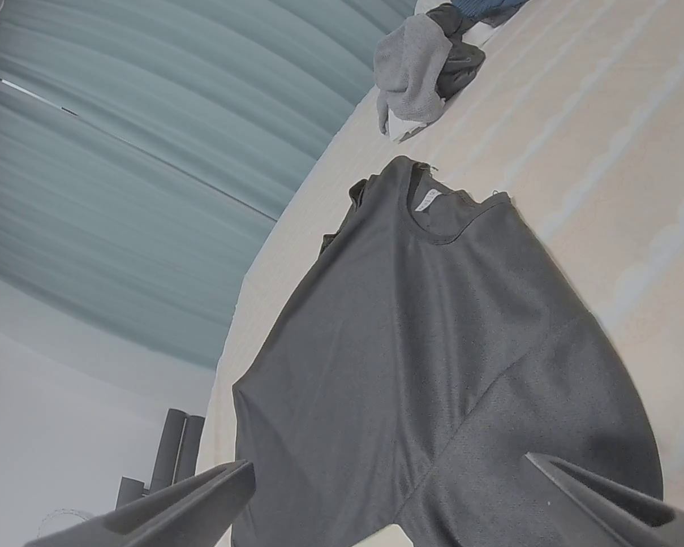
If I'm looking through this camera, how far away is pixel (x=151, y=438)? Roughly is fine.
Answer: 2.0 m
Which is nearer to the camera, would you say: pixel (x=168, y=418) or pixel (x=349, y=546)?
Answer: pixel (x=349, y=546)
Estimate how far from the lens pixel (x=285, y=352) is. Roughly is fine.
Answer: 0.5 m
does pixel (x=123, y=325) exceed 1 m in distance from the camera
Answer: yes
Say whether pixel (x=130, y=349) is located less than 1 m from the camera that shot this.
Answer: no
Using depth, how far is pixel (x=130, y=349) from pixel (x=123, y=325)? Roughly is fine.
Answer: 0.2 m
